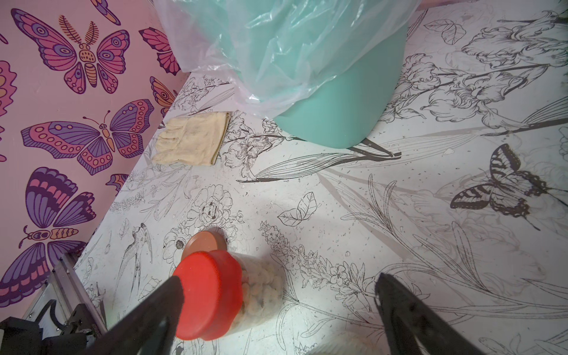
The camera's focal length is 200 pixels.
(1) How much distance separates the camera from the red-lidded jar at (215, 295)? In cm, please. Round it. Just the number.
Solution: 17
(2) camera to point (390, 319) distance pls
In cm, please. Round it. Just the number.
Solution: 9
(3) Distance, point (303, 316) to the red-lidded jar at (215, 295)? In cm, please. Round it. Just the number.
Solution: 14
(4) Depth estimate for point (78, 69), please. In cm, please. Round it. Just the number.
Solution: 51
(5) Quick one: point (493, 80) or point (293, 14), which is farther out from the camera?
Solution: point (493, 80)
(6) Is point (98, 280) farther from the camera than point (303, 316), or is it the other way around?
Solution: point (98, 280)
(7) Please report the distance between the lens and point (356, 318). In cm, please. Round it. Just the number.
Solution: 22
